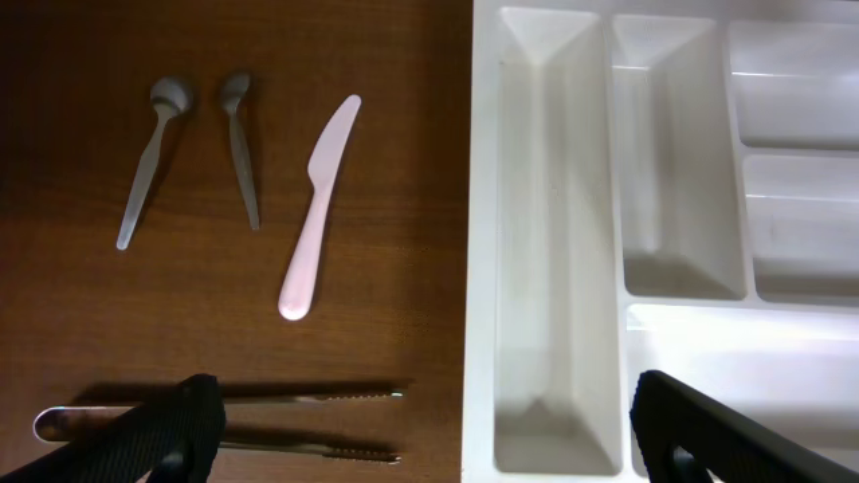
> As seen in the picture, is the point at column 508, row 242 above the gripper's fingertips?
Yes.
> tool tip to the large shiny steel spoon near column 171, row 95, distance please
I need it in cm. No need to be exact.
33 centimeters.
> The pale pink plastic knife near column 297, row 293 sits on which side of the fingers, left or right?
Left.
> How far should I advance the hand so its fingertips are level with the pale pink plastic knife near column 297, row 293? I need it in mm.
182 millimeters.
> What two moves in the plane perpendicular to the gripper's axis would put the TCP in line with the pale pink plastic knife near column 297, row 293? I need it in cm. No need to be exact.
Left 9 centimeters, down 9 centimeters.
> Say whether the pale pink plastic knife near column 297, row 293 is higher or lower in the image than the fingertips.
Higher.
